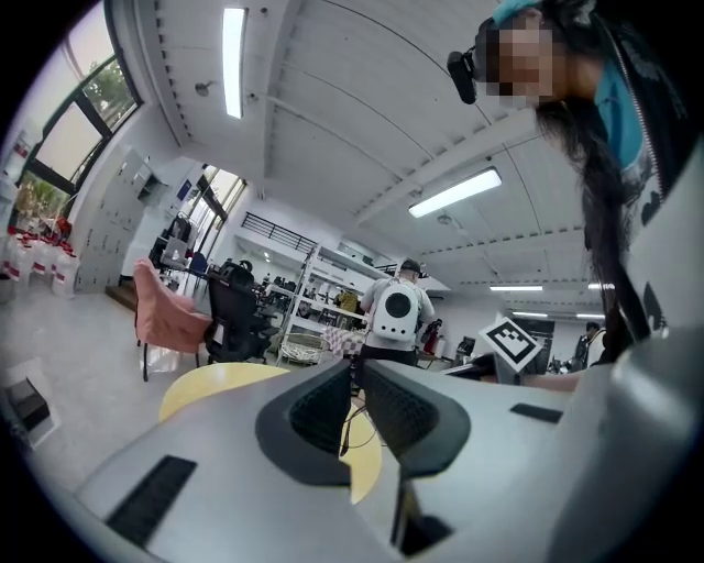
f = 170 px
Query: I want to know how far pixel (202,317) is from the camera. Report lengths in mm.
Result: Somewhere near 1065 mm.
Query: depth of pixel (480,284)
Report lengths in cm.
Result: Around 421.3 cm.
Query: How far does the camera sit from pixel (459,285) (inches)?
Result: 183.1 in.
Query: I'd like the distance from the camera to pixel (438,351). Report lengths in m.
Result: The camera is 5.255 m from pixel (438,351).
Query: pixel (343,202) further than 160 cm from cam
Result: Yes
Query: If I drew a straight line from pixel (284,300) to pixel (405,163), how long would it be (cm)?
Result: approx 478.2 cm
